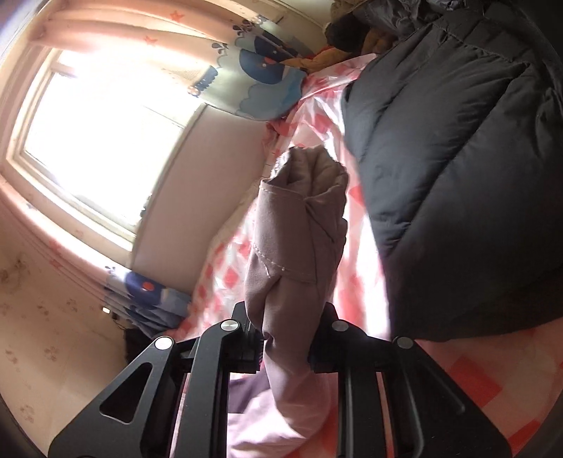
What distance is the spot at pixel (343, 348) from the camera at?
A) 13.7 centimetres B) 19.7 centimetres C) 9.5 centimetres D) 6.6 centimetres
D
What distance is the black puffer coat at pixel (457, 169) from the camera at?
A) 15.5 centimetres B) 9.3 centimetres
B
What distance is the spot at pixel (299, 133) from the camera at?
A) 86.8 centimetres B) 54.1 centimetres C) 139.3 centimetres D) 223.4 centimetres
B
